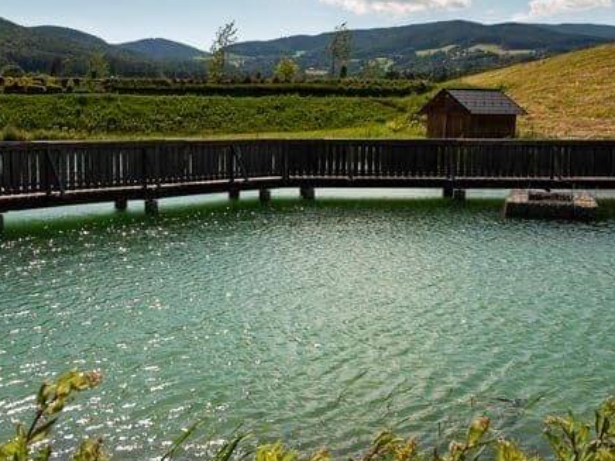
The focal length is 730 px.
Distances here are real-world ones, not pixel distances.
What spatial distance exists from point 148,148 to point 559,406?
1739cm

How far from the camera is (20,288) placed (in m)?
12.6

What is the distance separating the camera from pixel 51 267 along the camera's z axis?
47.2ft

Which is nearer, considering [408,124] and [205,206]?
[205,206]

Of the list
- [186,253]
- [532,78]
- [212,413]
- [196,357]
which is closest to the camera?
[212,413]

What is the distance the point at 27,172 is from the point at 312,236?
27.8ft

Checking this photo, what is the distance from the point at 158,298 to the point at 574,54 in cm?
7412

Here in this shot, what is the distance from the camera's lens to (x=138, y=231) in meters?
18.8

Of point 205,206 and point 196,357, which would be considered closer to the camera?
point 196,357

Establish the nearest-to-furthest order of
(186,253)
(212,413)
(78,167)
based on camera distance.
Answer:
(212,413)
(186,253)
(78,167)

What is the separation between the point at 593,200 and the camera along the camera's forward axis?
2225 centimetres

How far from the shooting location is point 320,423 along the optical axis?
25.0 ft

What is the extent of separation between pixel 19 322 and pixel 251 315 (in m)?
3.54

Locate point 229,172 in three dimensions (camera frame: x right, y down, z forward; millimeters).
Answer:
(-2789, -2045, 25597)

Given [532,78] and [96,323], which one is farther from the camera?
[532,78]

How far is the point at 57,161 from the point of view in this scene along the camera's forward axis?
20.9 m

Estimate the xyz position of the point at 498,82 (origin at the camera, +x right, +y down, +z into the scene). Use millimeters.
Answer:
(18223, -14250, 71640)

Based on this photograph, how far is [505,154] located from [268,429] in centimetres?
2198

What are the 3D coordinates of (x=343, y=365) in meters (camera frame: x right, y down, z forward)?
(0.44, 1.72, 9.37)

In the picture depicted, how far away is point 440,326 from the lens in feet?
36.5

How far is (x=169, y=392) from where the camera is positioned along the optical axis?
8.30m

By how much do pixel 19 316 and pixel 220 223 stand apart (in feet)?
32.3

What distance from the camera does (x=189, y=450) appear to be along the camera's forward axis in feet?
22.9
